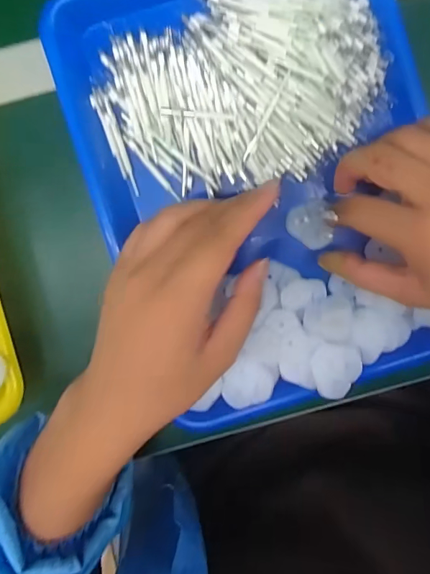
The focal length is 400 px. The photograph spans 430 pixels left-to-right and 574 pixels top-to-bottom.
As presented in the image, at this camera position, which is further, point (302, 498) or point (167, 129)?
point (302, 498)

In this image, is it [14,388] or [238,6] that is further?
[14,388]

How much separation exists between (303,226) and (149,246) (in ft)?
0.380

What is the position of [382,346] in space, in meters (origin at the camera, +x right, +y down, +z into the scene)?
(0.123, 0.041, 0.292)

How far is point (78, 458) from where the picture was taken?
269 millimetres

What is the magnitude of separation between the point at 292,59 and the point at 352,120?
6.4 cm

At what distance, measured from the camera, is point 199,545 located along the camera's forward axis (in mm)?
312

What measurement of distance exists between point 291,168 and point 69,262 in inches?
8.37

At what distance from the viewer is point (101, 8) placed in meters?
0.268

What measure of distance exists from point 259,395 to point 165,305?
0.124 m

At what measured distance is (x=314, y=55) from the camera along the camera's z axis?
256 millimetres

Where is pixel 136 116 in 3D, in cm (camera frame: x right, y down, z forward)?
(-5.7, -12.7, 28.8)

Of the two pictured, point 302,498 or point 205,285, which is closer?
point 205,285

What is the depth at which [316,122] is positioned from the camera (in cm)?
26.6

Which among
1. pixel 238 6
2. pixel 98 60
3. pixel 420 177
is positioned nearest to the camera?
pixel 420 177

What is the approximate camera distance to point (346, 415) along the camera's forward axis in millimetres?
405

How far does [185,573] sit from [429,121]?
309 mm

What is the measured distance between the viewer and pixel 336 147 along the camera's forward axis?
27.6 centimetres

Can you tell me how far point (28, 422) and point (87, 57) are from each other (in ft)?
0.848

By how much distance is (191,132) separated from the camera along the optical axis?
0.943 feet

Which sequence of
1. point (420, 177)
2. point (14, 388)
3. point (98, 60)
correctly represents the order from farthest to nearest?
point (14, 388) > point (98, 60) > point (420, 177)

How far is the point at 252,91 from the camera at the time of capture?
268mm

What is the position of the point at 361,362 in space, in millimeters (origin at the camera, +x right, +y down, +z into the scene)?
(107, 51, 295)
